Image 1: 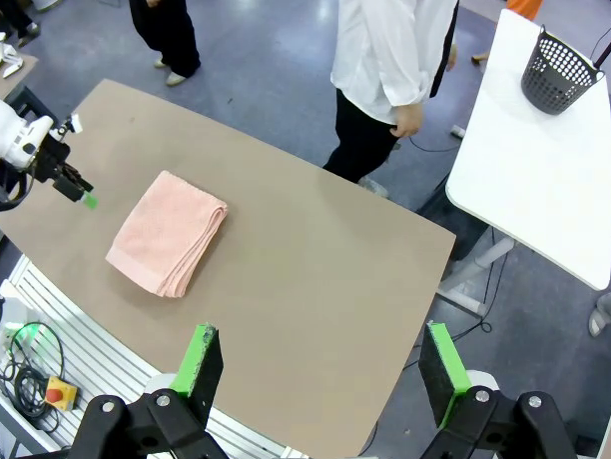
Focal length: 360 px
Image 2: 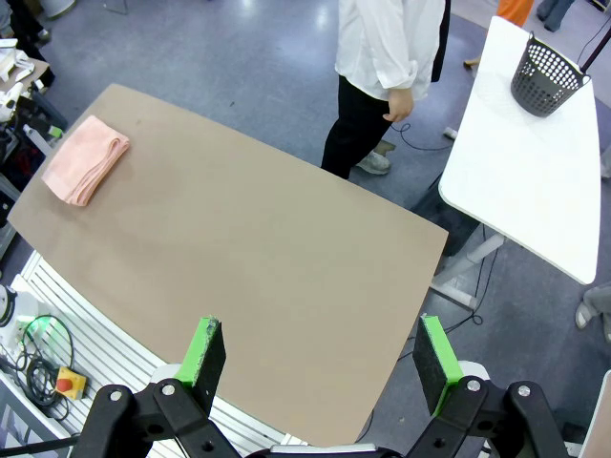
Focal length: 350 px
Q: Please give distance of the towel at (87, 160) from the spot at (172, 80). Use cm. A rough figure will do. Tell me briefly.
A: Roughly 158 cm in a straight line.
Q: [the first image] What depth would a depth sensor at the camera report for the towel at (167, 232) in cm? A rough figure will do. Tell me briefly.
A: Estimated at 75 cm.
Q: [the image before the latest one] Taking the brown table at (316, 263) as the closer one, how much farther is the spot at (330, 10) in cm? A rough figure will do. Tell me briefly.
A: Roughly 172 cm.
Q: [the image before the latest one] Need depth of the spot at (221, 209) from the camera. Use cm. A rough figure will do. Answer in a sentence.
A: Its depth is about 77 cm.
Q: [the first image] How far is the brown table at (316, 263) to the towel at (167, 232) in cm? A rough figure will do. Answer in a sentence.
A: They're about 34 cm apart.
